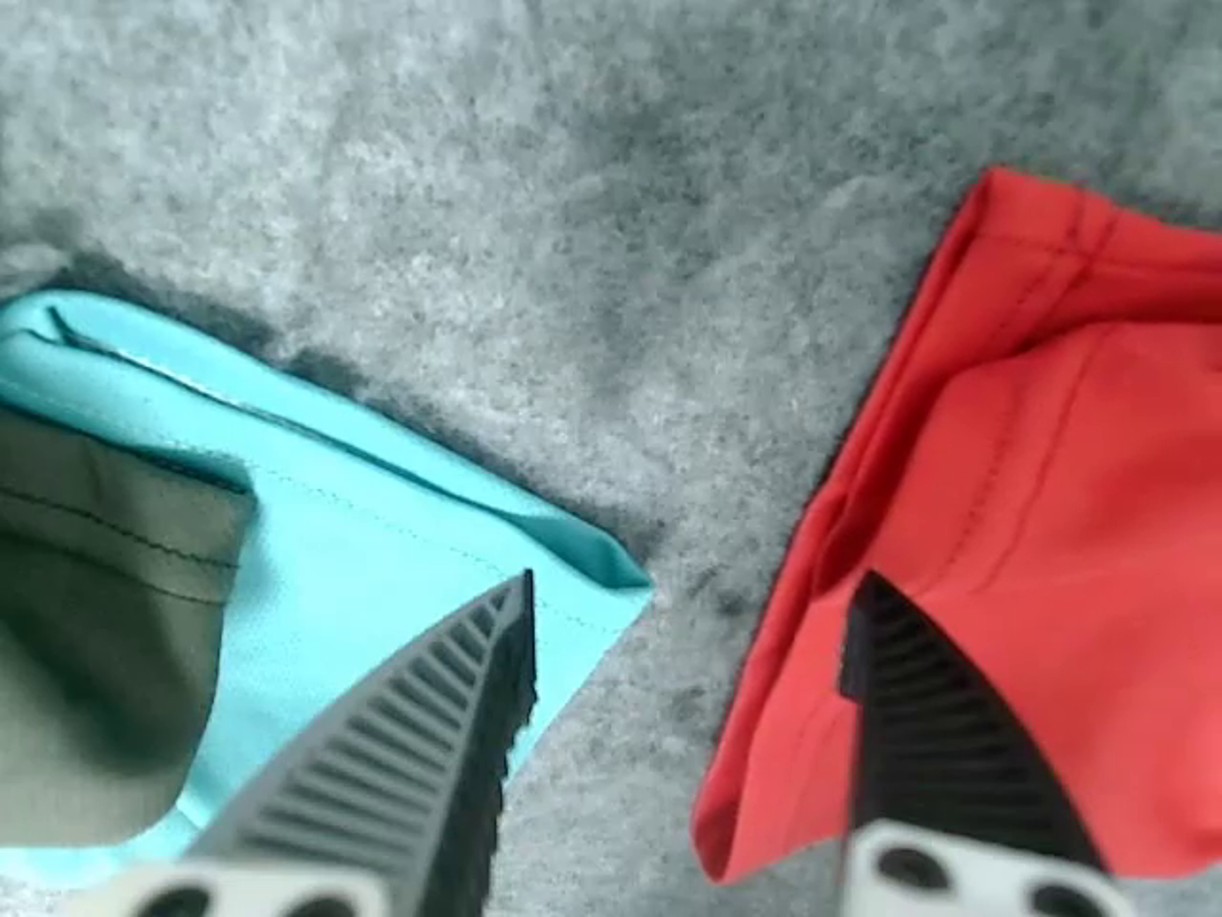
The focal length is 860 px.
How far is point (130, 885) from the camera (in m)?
0.07
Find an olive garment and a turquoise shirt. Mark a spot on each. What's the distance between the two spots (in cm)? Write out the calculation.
Olive garment: at (96, 612), depth ~ 13.1 cm
Turquoise shirt: at (382, 553), depth ~ 15.0 cm
Offset across the image ~ 3.9 cm
Depth offset = 15.0 - 13.1 = 1.9 cm
Distance = sqrt(offset across the image**2 + depth offset**2) = sqrt(3.9**2 + 1.9**2) = 4.3 cm
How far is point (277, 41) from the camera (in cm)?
10.9
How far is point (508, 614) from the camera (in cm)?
11.3
